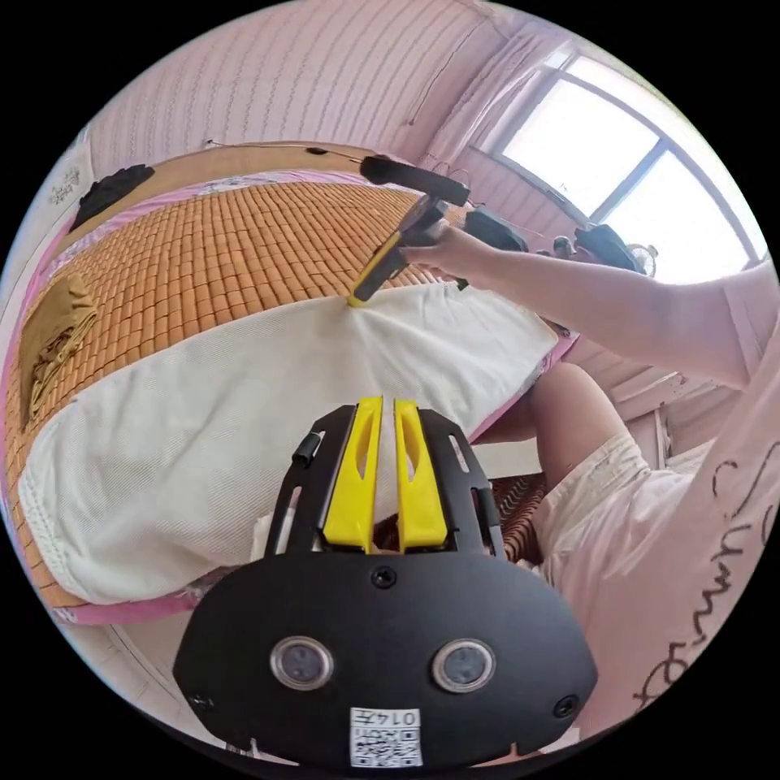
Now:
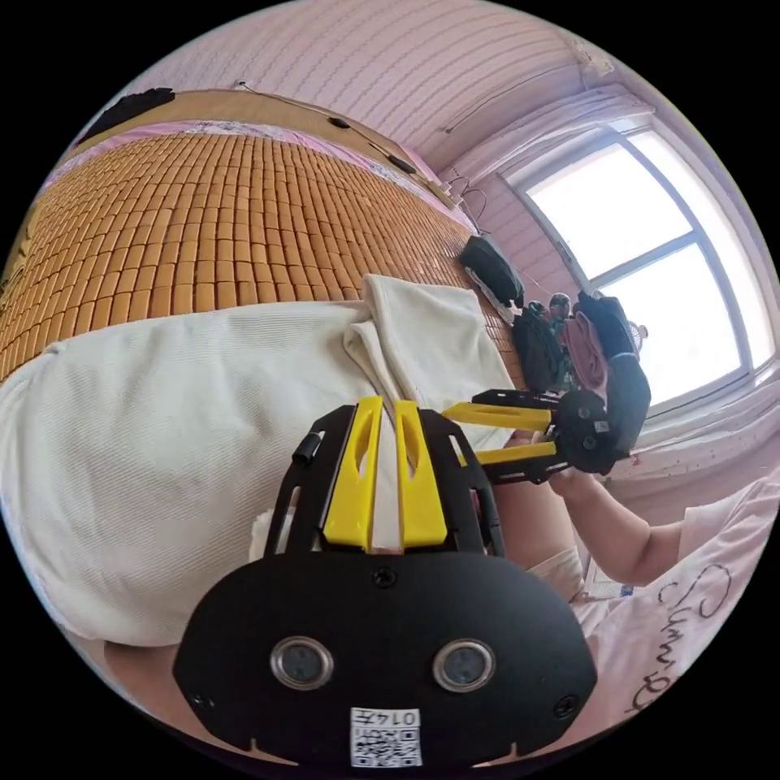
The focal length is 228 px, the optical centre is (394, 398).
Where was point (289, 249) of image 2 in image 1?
[340, 262]
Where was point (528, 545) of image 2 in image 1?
[581, 440]
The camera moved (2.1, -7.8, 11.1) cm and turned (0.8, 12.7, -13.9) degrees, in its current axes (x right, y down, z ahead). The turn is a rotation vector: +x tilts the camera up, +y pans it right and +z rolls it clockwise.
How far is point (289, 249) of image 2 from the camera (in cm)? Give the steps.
Match in image 1: (340, 262)
Lens distortion: too large to triangulate
Estimated depth ≈ 24.7 cm
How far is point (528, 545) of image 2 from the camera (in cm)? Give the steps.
Match in image 1: (581, 440)
Lens distortion: too large to triangulate
Estimated depth ≈ 27.1 cm
